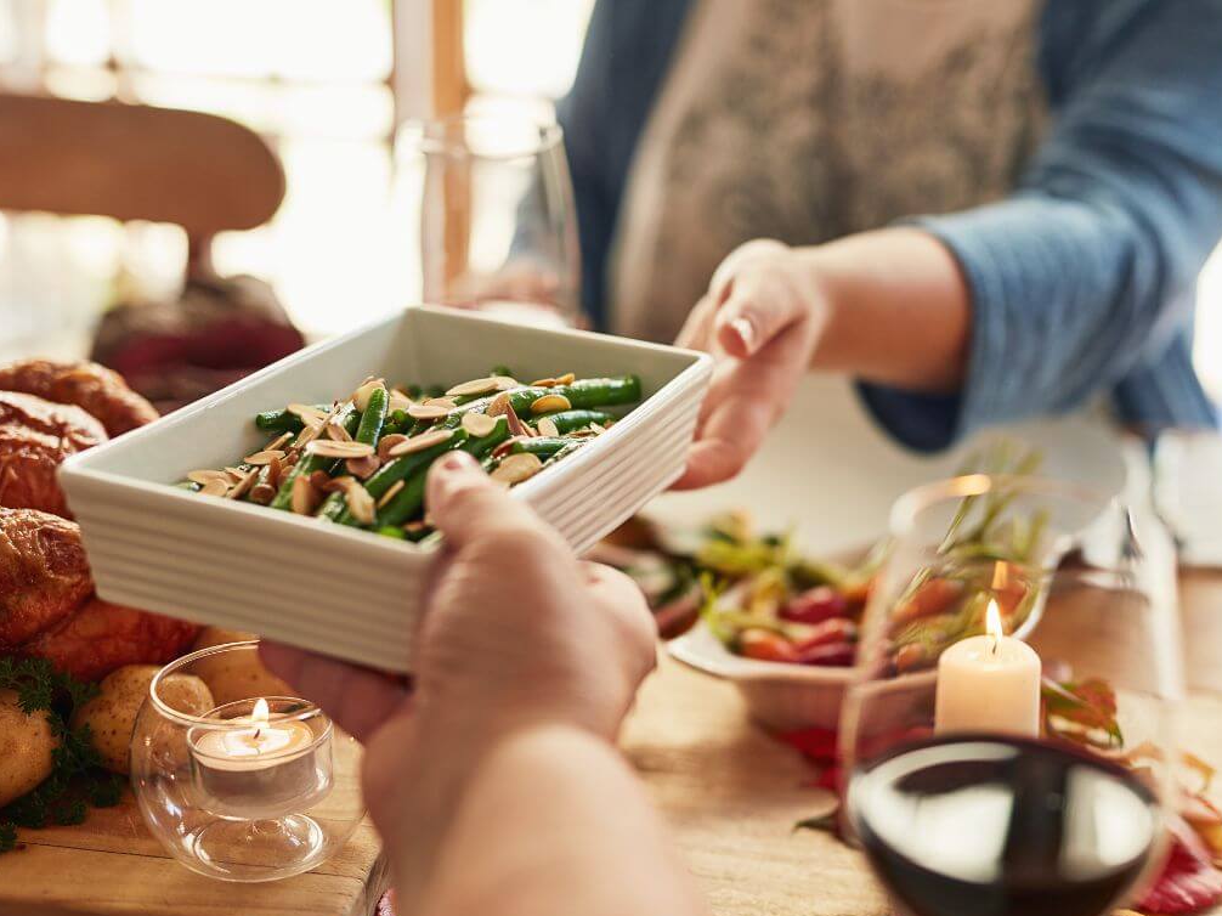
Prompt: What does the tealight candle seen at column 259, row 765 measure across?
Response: about 4.7 centimeters

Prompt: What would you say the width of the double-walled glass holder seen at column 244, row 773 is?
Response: about 9.9 centimeters

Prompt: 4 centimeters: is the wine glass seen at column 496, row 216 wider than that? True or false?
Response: true

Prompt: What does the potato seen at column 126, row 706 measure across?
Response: about 5.5 centimeters

